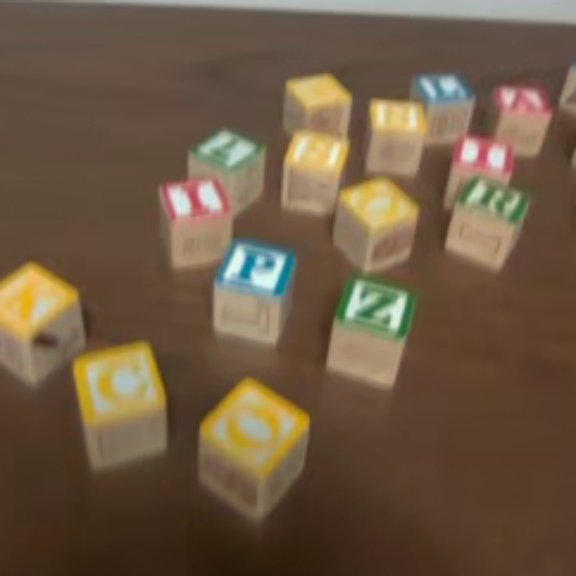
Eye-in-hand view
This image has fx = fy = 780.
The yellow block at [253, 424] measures 0.030 m across.
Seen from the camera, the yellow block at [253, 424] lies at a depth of 0.272 m.
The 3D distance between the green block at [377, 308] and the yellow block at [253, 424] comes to 0.076 m.
